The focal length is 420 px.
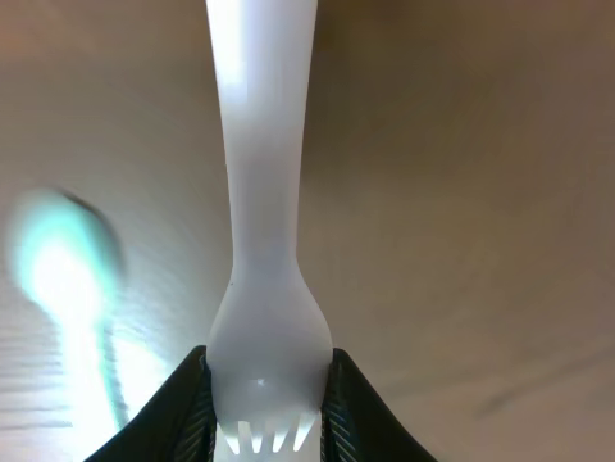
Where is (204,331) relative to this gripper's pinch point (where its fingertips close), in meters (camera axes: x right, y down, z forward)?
(-0.041, 0.015, 0.108)

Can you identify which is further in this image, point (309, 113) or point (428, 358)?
point (428, 358)

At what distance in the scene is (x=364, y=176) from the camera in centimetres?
20.4

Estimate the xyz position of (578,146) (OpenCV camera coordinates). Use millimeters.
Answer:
(135, -42, 222)

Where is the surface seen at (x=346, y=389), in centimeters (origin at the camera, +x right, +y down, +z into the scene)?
(0.7, 2.8, 7.3)

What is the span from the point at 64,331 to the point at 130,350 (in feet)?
0.106

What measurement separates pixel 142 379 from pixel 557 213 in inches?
8.97

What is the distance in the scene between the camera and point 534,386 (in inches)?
9.62

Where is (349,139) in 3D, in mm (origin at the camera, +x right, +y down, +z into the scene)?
(19, -43, 199)

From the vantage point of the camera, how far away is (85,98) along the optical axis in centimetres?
17.3

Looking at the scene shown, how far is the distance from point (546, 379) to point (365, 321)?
0.112 m

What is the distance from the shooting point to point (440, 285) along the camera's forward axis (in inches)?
8.73

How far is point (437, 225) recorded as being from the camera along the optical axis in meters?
0.215

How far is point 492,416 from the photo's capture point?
243 mm

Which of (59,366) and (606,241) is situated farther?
(606,241)

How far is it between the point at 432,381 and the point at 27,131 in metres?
0.235

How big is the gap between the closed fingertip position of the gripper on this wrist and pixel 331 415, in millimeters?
22

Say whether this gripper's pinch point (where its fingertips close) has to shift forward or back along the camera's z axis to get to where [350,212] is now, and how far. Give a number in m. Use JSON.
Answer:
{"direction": "forward", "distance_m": 0.111}

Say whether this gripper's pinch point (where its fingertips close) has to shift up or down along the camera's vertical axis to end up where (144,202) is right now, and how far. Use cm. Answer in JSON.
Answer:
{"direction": "up", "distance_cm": 4.8}

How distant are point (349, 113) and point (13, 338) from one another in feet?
0.631

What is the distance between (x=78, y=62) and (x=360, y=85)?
0.413 feet

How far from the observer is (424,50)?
198mm

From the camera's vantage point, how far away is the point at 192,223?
192 mm

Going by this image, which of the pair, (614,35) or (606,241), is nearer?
(614,35)

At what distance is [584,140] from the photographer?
0.222 m

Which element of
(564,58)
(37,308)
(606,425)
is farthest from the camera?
(606,425)

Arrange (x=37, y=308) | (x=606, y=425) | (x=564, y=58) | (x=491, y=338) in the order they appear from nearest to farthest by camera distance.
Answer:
1. (x=37, y=308)
2. (x=564, y=58)
3. (x=491, y=338)
4. (x=606, y=425)
